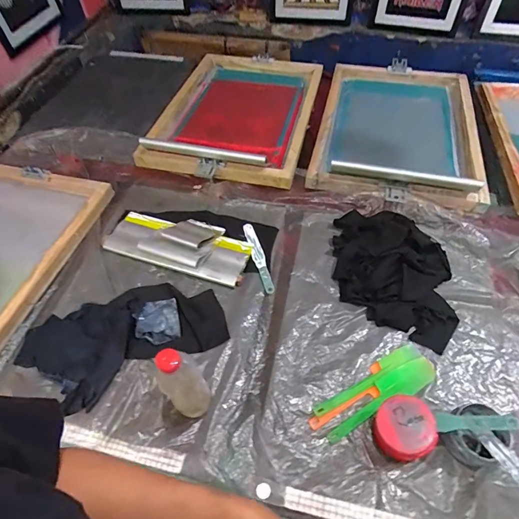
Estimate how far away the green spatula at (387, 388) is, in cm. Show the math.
Edges: (326, 436), (435, 370)
True span: about 23.7 cm
Span in pixels = sqrt((435 - 326)^2 + (436 - 370)^2) = 127 px
Focal length: about 360 px
Distance = focal length * true span / span in pixels = 360 * 23.7 / 127 = 67.2 cm
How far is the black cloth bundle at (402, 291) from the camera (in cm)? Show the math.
Edges: (335, 218), (440, 354)
True span: about 38.3 cm
Span in pixels = sqrt((440 - 335)^2 + (354 - 218)^2) = 172 px
Distance = focal length * true span / span in pixels = 360 * 38.3 / 172 = 80.2 cm
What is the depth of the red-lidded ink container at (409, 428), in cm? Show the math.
Edges: (405, 395), (405, 462)
True span: about 11.3 cm
Span in pixels = 462 - 395 = 67 px
Distance = focal length * true span / span in pixels = 360 * 11.3 / 67 = 60.7 cm
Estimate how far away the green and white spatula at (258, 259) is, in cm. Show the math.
Edges: (248, 223), (269, 294)
True span: about 18.2 cm
Span in pixels = sqrt((269 - 248)^2 + (294 - 223)^2) = 74 px
Distance = focal length * true span / span in pixels = 360 * 18.2 / 74 = 88.5 cm
